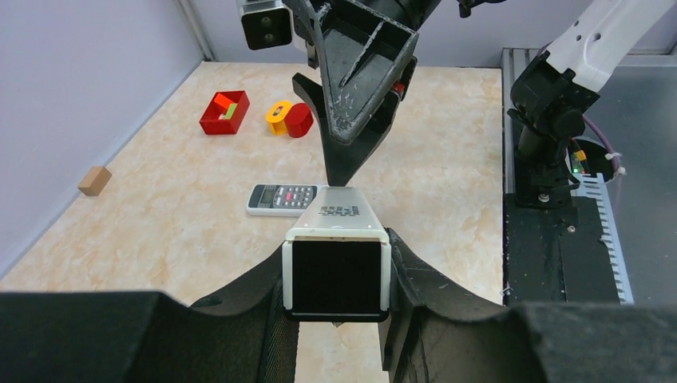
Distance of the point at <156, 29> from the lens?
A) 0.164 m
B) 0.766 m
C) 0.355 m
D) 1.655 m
B
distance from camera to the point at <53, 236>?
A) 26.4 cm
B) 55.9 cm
B
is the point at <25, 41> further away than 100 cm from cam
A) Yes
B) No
B
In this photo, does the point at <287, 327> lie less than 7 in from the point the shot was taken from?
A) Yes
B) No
A
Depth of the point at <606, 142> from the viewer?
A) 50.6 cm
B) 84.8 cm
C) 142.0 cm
A
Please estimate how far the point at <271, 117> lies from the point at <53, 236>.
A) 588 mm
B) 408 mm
B
